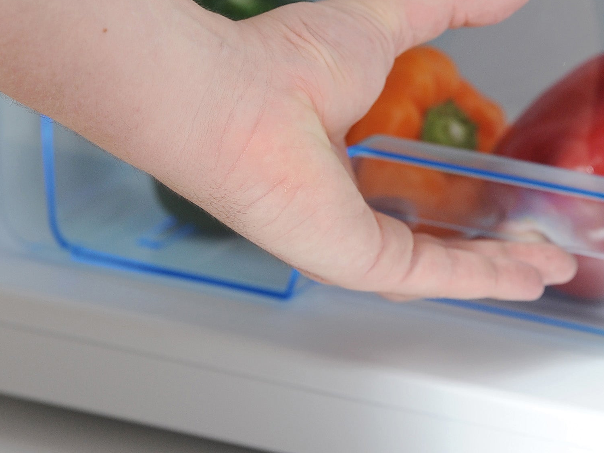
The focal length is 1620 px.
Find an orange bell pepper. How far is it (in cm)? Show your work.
Position in the image: (428, 119)
Edge pixels: (423, 230), (432, 48)
Size in pixels = √((432 − 423)² + (230 − 48)²) = 182 px
Actual size ≈ 8.5 cm
Distance from the camera = focal length × actual size / size in pixels = 1620 × 8.5 / 182 = 75.7 cm
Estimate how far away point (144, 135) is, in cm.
61.4
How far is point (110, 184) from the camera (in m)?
0.821
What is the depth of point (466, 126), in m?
0.763
